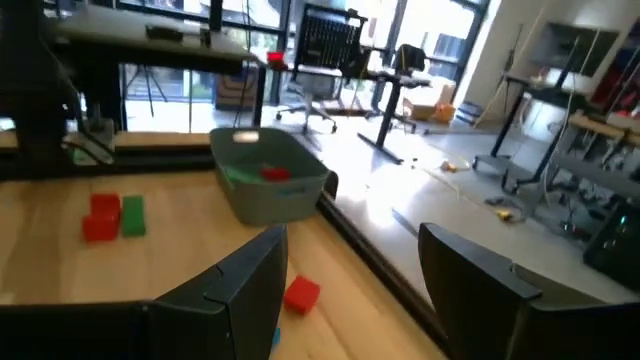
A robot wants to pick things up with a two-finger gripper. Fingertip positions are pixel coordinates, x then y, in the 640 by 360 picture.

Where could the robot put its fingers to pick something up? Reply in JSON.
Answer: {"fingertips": [[73, 231], [153, 222]]}

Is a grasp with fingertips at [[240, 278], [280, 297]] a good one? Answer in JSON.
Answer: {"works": false, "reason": "misses"}

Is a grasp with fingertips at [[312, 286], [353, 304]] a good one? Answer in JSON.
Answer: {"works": false, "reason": "slips"}

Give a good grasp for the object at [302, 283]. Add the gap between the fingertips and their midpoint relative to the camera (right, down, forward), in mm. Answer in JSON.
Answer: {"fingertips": [[280, 292], [322, 312]], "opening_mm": 51, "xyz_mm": [-27, 132, 353]}

